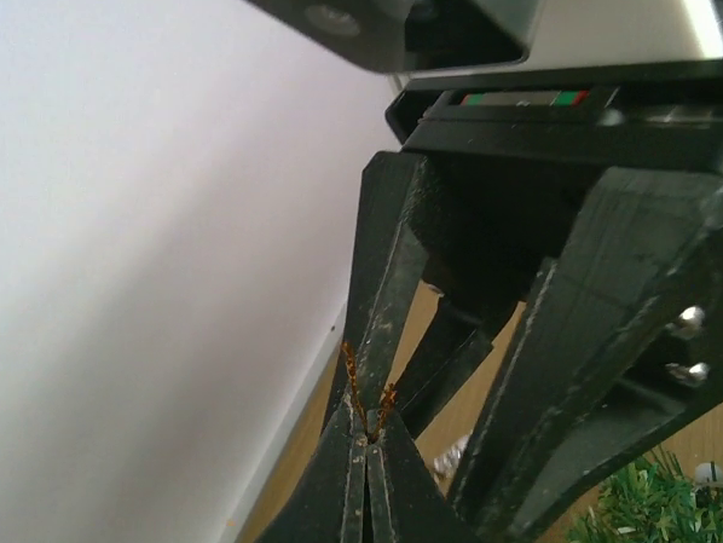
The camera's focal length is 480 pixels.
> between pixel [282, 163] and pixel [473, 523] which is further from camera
Pixel [282, 163]
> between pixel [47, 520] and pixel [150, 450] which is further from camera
Pixel [150, 450]
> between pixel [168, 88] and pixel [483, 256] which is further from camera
Pixel [168, 88]
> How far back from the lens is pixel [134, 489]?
0.449 m
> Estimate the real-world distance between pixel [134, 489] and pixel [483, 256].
0.458 m
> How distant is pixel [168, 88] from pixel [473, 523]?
0.453 m
